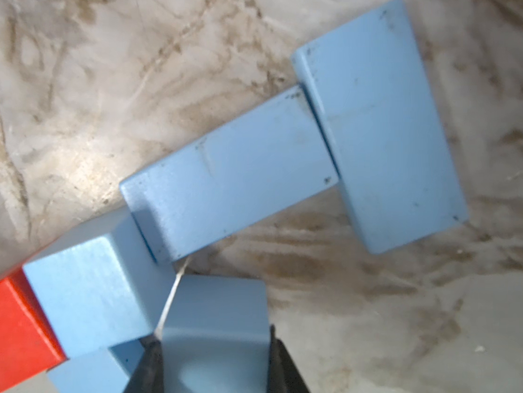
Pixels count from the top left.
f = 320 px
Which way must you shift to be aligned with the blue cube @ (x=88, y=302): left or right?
left
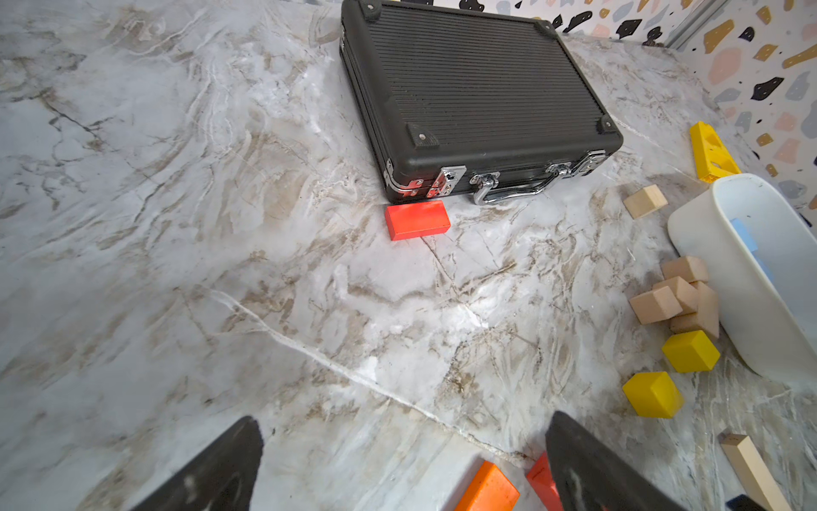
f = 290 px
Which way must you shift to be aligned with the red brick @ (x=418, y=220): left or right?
right
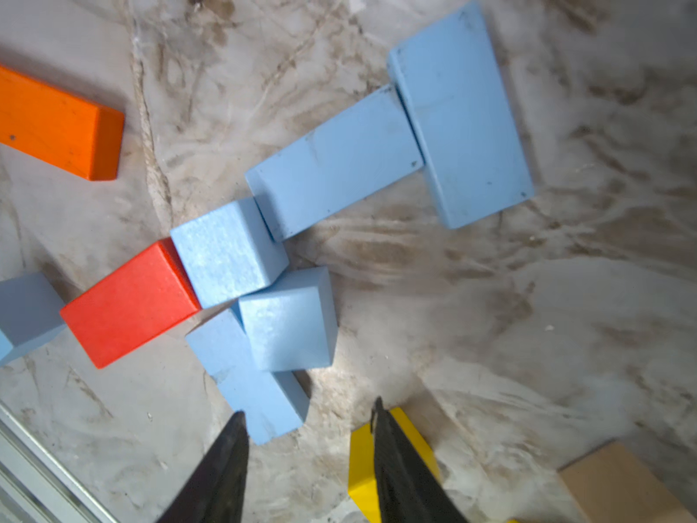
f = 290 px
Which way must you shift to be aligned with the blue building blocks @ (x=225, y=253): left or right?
left
